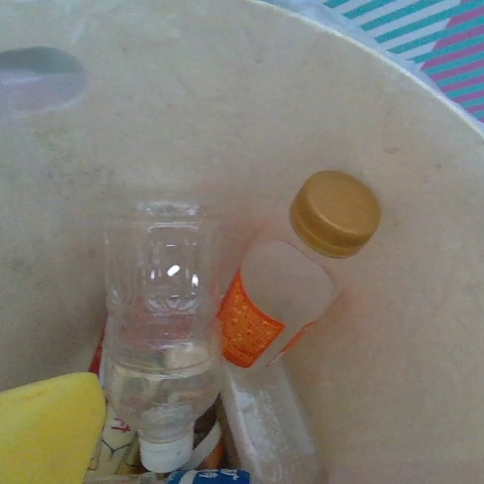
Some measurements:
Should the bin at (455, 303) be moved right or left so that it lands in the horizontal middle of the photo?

Left

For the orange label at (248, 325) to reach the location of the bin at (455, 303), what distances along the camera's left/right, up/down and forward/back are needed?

Right 3.8 inches / up 0.8 inches / back 2.3 inches

